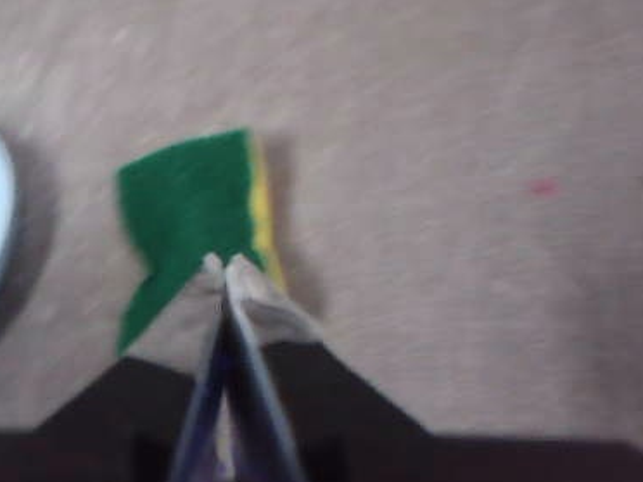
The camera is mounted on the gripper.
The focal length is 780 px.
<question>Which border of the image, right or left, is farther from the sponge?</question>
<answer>right</answer>
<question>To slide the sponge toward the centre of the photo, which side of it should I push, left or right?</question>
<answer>left</answer>
